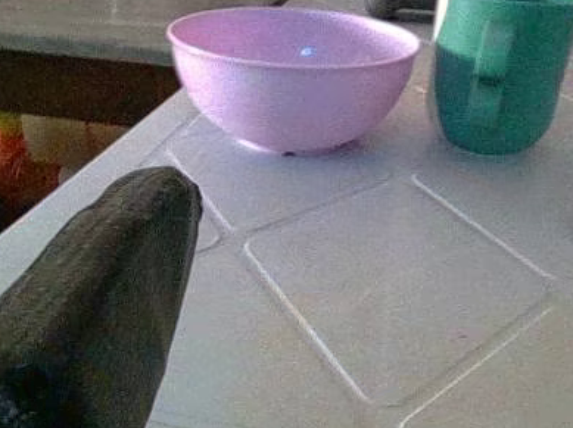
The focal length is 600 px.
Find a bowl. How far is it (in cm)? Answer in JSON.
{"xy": [292, 74], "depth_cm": 28.0}
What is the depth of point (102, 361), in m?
0.064
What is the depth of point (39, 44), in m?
0.539
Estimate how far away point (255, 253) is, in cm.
25.3
